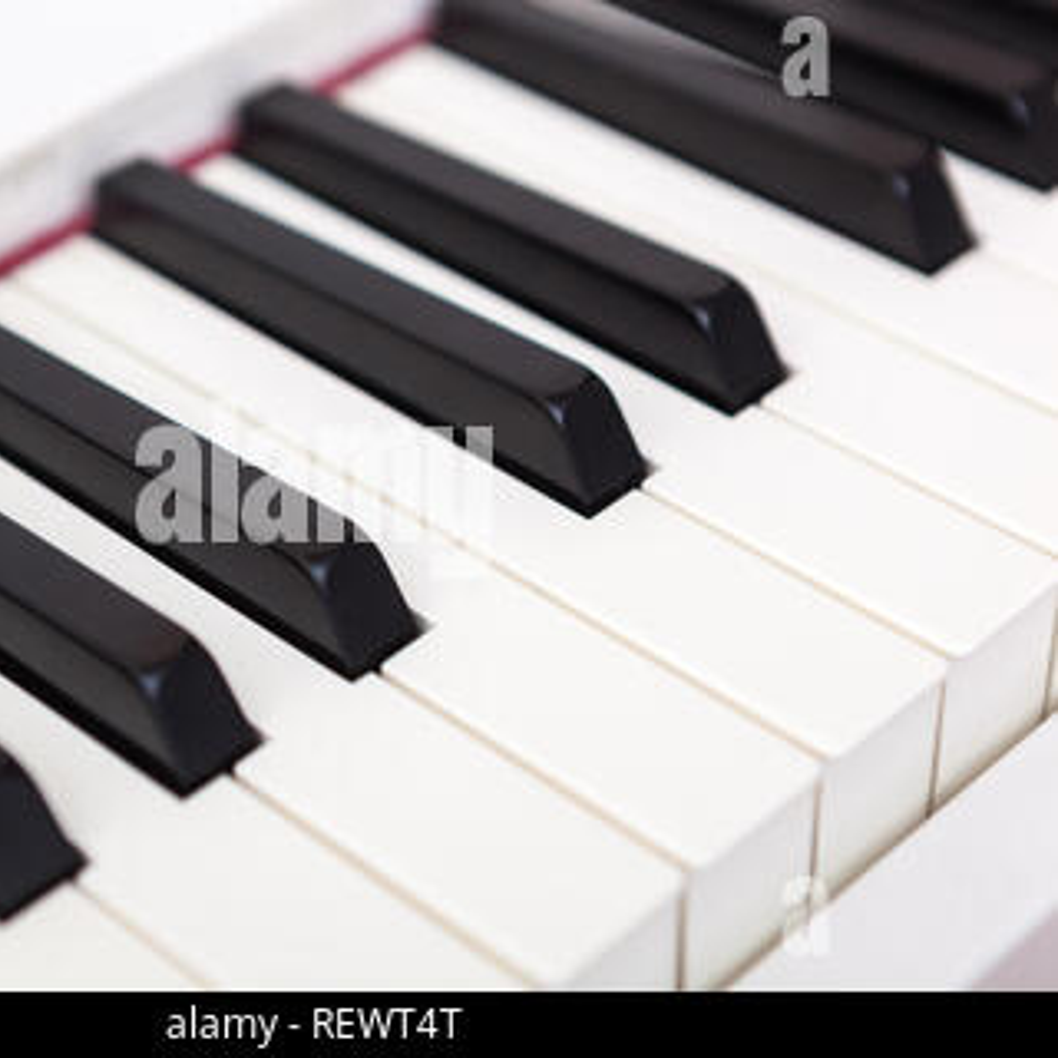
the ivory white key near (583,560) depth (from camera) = 46.3 centimeters
